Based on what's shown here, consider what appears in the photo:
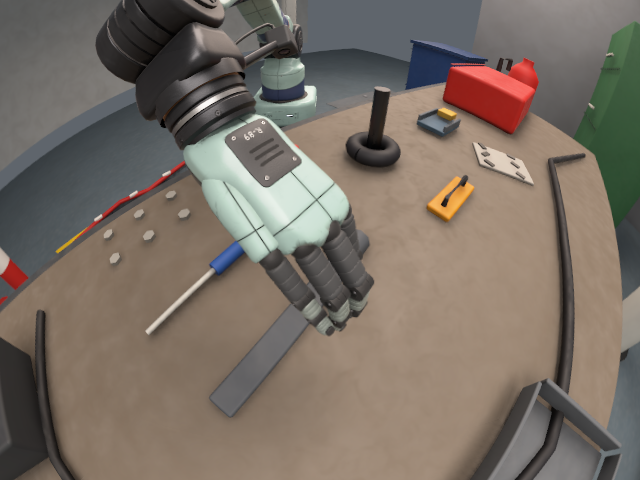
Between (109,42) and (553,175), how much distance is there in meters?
0.96

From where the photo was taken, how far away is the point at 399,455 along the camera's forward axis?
0.689 feet

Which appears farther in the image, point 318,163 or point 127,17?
point 318,163

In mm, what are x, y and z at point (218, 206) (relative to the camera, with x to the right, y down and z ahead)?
(-58, -19, 142)

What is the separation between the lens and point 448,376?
0.879ft

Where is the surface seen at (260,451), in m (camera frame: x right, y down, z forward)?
(-0.063, 0.223, 0.212)

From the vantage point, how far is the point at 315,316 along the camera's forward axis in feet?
0.56

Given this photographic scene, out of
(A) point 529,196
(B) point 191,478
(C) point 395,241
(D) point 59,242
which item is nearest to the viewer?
(B) point 191,478

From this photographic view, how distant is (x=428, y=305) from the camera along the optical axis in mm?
333

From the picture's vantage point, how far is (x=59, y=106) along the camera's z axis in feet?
9.77

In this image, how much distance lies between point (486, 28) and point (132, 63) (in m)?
4.02

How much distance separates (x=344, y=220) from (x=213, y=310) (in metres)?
0.24

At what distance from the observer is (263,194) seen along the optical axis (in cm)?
14.3

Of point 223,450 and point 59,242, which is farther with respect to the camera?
point 59,242

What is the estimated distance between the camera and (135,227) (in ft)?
1.35

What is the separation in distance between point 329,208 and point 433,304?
0.25 metres

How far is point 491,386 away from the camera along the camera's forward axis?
253 mm

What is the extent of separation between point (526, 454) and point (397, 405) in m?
0.20

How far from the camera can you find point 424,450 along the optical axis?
21.1 centimetres

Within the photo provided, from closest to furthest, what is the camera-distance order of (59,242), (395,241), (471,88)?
(395,241), (471,88), (59,242)

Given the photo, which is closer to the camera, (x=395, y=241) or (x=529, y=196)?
(x=395, y=241)

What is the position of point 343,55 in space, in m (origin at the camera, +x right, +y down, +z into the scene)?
(0.531, -4.165, 4.964)

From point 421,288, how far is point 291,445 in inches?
10.34
